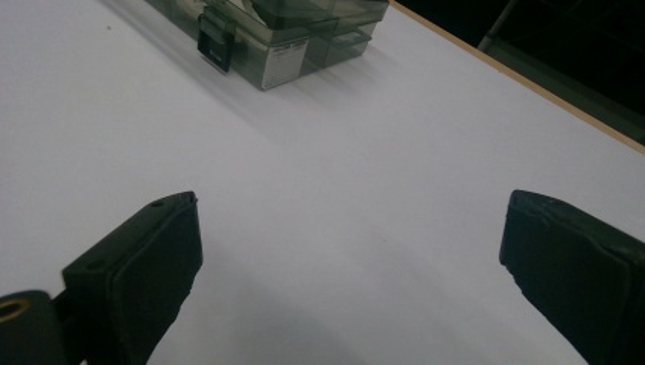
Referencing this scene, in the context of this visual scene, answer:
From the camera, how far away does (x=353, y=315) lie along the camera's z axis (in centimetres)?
13.3

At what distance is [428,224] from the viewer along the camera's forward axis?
0.18 m

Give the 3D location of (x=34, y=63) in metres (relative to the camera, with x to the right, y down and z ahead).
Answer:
(-0.150, -0.062, 0.171)

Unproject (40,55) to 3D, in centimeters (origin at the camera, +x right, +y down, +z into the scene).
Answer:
(-15.1, -6.8, 17.6)

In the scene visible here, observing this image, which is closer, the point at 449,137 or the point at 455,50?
the point at 449,137

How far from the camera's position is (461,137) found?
0.824 ft

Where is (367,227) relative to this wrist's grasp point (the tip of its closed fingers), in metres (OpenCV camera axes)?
(0.014, 0.016, 0.053)

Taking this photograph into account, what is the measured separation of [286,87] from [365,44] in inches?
3.97

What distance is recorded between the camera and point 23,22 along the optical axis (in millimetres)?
190

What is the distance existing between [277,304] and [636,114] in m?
1.83

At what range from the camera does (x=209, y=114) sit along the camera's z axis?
0.606 feet

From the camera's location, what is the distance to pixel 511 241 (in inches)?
3.44

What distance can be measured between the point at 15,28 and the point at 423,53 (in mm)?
320

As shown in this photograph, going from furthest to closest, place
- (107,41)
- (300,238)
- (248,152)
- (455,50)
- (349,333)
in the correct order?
(455,50) > (107,41) > (248,152) > (300,238) > (349,333)

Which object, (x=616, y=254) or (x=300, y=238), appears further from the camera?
(x=300, y=238)

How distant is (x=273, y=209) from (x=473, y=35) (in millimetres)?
2095

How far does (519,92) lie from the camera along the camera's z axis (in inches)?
13.63

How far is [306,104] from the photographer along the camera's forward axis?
219 mm

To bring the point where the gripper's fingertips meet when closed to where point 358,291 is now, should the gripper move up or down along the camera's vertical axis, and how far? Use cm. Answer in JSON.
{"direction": "down", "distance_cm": 4.0}

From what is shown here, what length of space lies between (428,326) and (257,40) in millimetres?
172

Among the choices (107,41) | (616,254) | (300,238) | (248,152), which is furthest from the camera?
(107,41)

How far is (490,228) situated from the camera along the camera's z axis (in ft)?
0.63

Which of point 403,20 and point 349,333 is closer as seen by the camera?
point 349,333

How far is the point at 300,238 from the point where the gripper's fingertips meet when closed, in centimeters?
4.5

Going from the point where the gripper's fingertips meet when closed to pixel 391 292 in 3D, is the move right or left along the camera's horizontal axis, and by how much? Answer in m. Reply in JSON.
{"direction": "right", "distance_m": 0.022}

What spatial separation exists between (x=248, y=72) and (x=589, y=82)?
1.84m

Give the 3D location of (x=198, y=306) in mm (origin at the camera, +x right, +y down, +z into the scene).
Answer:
(-44, 44, 117)
